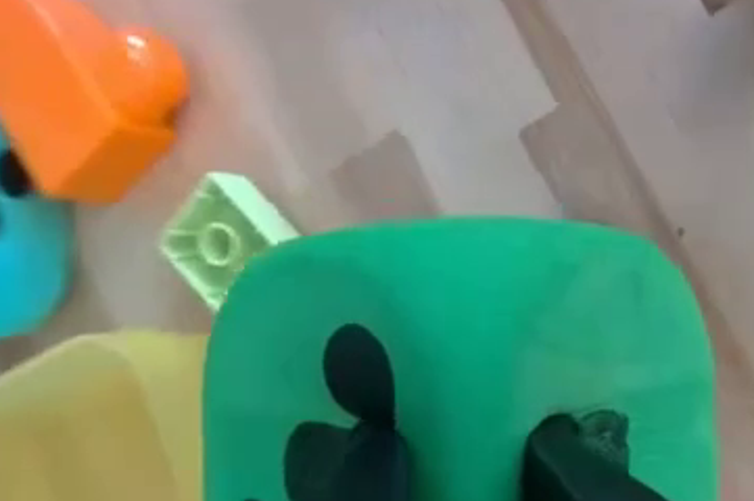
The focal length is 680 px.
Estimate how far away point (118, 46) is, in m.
0.214
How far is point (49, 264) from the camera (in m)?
0.250
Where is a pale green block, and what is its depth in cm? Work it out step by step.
Pixel: (228, 226)
Endpoints: (179, 271), (263, 195)
Size in the image = sqrt((263 - 179)^2 + (271 - 195)^2) = 113 px
True size: about 3.6 cm
Depth = focal length * true size / size in the image = 680 * 3.6 / 113 = 21.7 cm
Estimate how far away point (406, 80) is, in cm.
20.6
